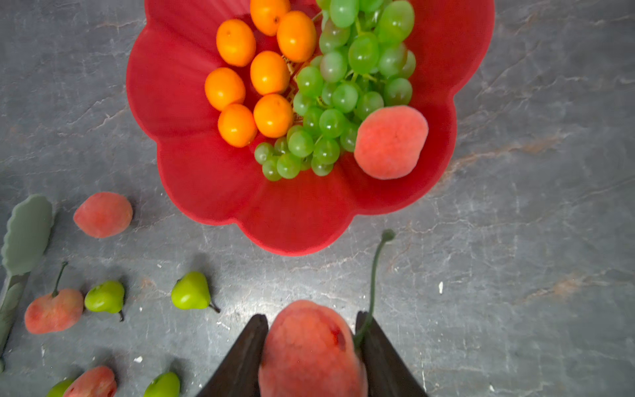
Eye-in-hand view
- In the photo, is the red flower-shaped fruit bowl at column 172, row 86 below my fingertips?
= no
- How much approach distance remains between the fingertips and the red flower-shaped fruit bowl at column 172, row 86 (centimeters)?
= 15.2
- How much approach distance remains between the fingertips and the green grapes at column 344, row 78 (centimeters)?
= 11.7
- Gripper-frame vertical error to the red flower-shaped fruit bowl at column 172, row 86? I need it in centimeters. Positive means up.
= 8.1
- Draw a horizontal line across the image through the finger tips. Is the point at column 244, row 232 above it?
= yes
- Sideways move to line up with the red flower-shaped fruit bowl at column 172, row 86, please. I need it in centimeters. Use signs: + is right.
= -11.7
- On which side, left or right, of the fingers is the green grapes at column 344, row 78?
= right
